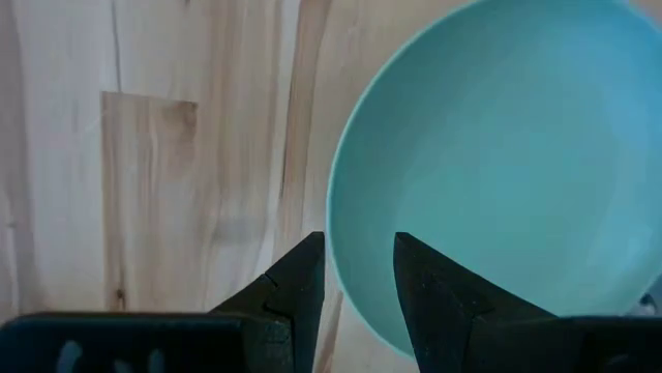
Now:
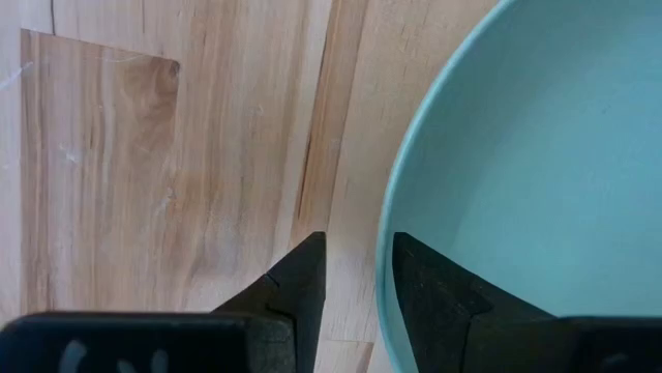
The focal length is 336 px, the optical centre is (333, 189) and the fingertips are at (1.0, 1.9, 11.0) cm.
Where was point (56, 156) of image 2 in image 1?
[123, 170]
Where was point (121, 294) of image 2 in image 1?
[166, 261]
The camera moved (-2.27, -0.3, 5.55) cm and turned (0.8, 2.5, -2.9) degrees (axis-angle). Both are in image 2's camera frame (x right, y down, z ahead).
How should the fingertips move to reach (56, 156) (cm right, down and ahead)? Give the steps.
In image 1: (123, 170)
Lens distortion: small
Corrected for the turn = (123, 170) rotated by (-0.8, -2.5, 2.9) degrees = (103, 163)
Shift in x = 103 - 56 = 47 px
Pixels from centre = 103 - 333 = -230 px
Depth = (focal length * move right - pixels from centre * move ahead) / shift = (336 * (-2.27) - (-230) * 5.55) / 47 = (-762.72 - (-1276.5)) / 47 = 513.78 / 47 = 10.9 cm
Right of the camera = (x - centre x) * depth / focal length = (56 - 333) * 10.9 / 336 = -9.0 cm
Down from the camera = (y - centre y) * depth / focal length = (156 - 189) * 10.9 / 336 = -1.1 cm
Offset = (right, down, depth) - fingertips = (-9.0, -1.1, 10.9) - (1.0, 1.9, 11.0) = (-10.0, -3.0, -0.1) cm
Would the fingertips close on that exact spot? no
